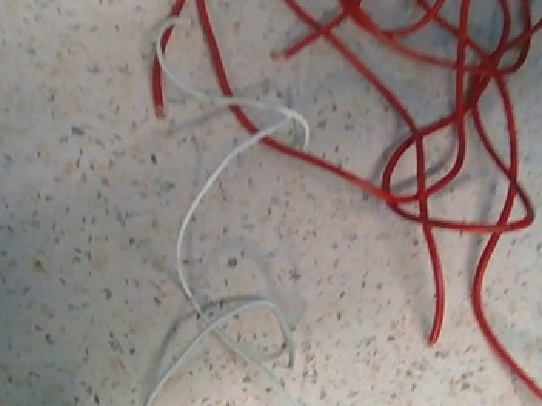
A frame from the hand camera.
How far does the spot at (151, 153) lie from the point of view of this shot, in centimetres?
I'd estimate 22.3 cm.
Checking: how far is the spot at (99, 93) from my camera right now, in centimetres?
Somewhere near 22.3 cm.
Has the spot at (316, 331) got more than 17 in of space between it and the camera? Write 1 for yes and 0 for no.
0
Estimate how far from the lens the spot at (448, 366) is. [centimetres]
Estimated at 23.4 cm.
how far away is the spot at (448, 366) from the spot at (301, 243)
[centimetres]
Best guess: 7.4 cm.
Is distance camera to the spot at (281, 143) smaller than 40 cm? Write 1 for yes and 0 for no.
1
